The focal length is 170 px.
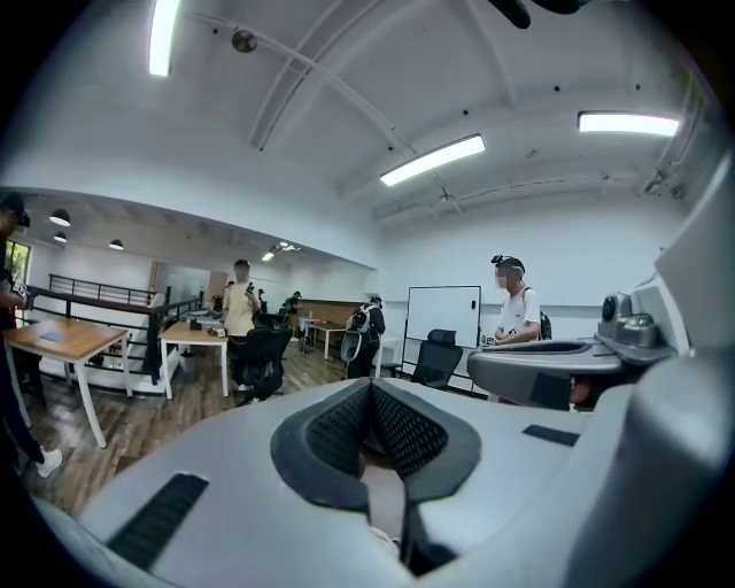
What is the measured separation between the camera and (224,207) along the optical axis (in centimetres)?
161.4

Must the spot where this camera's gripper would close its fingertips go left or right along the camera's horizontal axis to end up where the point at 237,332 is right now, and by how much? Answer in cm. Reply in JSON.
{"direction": "left", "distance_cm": 158.4}

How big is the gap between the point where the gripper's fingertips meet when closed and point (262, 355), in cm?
183.8

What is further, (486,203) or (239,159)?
(486,203)

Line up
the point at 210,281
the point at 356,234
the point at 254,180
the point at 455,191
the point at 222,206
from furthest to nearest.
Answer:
1. the point at 210,281
2. the point at 356,234
3. the point at 455,191
4. the point at 254,180
5. the point at 222,206

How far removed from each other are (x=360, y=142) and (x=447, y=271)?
2330 mm

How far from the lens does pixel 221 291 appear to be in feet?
18.55

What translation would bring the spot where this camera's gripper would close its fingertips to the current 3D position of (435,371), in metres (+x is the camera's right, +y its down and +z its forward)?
(0.669, 0.744, 1.487)

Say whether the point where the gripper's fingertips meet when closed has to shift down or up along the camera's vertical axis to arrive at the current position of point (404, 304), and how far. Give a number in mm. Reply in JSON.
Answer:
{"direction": "down", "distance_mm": 176}

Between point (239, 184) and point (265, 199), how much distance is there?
406 mm

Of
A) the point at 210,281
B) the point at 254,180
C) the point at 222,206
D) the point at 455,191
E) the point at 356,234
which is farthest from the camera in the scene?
the point at 210,281

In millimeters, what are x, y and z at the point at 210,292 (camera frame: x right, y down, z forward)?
(-6101, -22, 5309)

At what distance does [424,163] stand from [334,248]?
1.86 metres

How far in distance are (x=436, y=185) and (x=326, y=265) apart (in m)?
3.80

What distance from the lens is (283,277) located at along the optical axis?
5.83 m

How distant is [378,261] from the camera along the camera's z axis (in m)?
3.59

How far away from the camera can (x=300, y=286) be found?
19.707 feet

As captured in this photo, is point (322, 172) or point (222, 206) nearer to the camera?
point (222, 206)

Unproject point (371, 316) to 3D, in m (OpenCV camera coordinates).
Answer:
(0.038, 0.339, 2.462)

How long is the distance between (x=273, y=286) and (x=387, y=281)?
4.29 metres

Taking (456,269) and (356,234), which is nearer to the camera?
(456,269)

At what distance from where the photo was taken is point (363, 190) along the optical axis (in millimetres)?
2550

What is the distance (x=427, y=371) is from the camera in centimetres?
166.5

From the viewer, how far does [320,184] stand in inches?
100.92

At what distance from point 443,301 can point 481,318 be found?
629 mm

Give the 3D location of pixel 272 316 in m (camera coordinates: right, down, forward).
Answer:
(-0.946, 0.233, 1.569)

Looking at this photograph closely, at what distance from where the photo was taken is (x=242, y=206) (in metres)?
1.78
